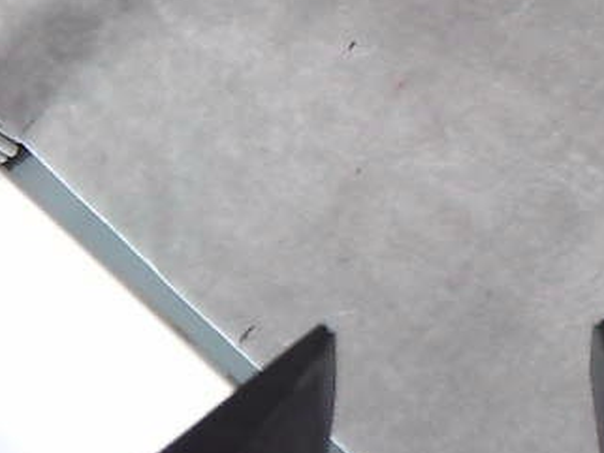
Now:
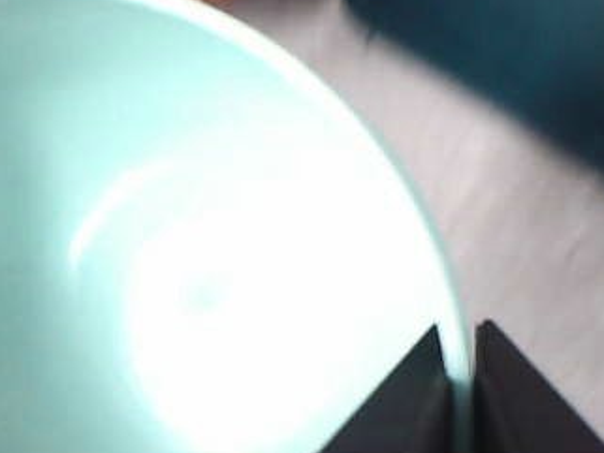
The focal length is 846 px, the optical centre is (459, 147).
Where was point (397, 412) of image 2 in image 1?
on the gripper
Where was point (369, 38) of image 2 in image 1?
out of view
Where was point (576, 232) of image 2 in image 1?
out of view
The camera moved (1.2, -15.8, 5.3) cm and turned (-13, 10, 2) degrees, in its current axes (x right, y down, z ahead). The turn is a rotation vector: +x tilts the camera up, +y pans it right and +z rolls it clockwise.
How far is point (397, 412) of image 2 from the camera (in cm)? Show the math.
Match in image 1: it moves with the camera, so can't triangulate
Estimated depth ≈ 9.4 cm
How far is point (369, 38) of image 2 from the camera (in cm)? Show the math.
Match in image 1: out of view, so can't triangulate
Estimated depth ≈ 34.6 cm
